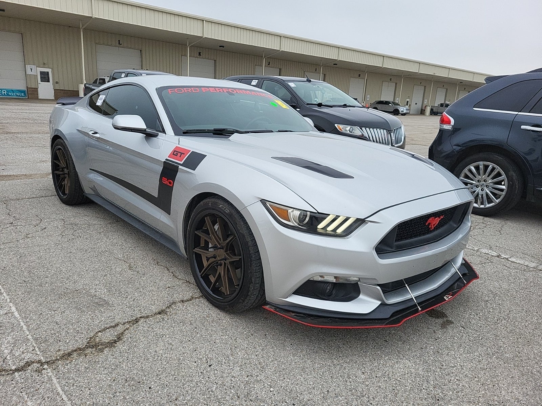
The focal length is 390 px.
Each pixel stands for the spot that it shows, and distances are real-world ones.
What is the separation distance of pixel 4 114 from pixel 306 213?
1447cm

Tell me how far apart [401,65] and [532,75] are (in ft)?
113

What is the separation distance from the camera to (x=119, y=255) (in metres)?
3.20

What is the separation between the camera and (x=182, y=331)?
89.0 inches

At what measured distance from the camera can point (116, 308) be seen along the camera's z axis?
245cm

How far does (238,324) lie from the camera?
2.36 metres

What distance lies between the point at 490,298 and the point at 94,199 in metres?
3.60

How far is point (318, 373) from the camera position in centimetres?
199

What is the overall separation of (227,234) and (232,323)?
54 centimetres

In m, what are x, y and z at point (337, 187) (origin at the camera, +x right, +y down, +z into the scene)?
(0.36, -0.08, 2.12)

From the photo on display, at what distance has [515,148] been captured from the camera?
4504 millimetres

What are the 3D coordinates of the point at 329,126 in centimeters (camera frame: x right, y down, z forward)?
(97, -127, 643)

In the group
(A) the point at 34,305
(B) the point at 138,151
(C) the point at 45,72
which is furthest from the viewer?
(C) the point at 45,72

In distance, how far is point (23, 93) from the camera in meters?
22.3

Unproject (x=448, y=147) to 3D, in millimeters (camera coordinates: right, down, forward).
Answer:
(2330, -726, 5113)

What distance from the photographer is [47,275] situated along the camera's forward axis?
9.15ft

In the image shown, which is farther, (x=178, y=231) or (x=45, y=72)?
(x=45, y=72)

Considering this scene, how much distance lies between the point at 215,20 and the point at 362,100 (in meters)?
19.4

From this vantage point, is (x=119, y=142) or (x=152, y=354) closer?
(x=152, y=354)

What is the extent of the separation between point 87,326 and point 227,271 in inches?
33.7

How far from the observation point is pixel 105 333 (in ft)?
7.22

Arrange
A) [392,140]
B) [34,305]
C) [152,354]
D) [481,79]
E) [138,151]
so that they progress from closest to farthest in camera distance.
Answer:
[152,354], [34,305], [138,151], [392,140], [481,79]

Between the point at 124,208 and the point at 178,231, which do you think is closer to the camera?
the point at 178,231
